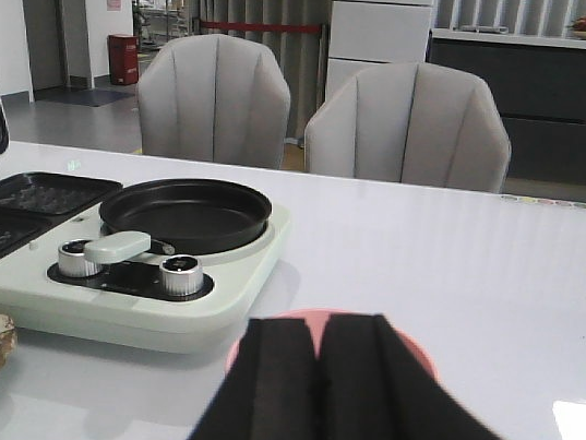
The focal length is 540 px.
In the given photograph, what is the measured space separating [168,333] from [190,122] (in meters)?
1.487

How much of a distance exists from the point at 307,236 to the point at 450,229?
202mm

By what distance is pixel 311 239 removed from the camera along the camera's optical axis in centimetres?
66.7

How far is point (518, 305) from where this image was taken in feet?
1.791

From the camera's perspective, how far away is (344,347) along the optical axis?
0.100m

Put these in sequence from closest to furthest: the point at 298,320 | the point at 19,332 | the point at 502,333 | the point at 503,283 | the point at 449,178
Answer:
the point at 298,320 → the point at 19,332 → the point at 502,333 → the point at 503,283 → the point at 449,178

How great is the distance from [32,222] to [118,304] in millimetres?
183

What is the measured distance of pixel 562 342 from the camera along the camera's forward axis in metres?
0.486

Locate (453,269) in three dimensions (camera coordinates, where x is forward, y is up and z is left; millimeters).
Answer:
(612, -56, -183)

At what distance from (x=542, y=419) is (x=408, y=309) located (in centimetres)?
16.1

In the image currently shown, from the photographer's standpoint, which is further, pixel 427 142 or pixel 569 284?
pixel 427 142

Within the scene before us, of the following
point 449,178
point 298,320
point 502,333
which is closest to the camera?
point 298,320

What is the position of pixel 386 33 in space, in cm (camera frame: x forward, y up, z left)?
(308.9, 108.0, -54.3)

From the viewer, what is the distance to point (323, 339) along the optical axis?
0.105 meters

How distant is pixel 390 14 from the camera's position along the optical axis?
10.010 ft

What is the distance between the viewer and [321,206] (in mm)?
776

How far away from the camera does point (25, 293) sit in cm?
40.6

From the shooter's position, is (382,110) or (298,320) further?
(382,110)

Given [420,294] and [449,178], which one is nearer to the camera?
[420,294]

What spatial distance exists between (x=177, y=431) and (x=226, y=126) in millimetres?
1530

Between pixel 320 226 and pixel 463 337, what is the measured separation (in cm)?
26.8

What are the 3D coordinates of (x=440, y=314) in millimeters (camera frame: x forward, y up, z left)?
(520, -92, -143)

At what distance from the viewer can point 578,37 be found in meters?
3.113
